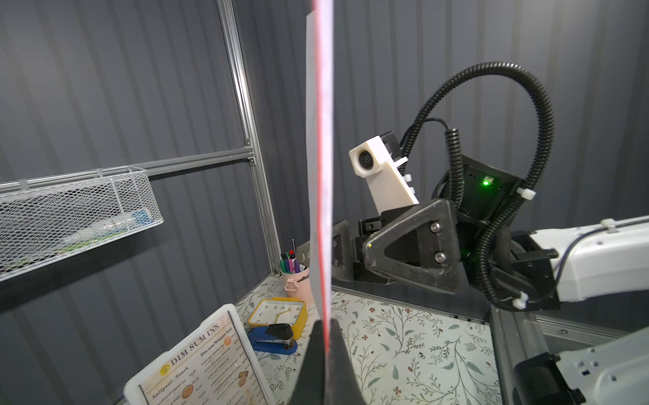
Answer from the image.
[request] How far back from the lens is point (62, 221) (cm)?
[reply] 36 cm
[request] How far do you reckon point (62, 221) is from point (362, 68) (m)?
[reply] 0.66 m
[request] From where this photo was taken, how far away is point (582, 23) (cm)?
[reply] 39 cm
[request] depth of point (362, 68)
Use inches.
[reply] 23 in
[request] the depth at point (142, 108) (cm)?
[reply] 54 cm
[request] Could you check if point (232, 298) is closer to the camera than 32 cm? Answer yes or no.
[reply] no
